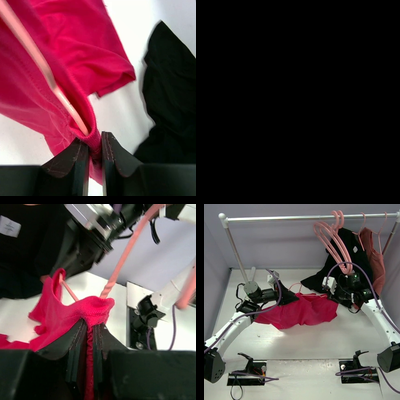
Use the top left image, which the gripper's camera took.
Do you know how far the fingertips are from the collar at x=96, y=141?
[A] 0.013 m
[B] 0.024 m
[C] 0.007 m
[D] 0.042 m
D
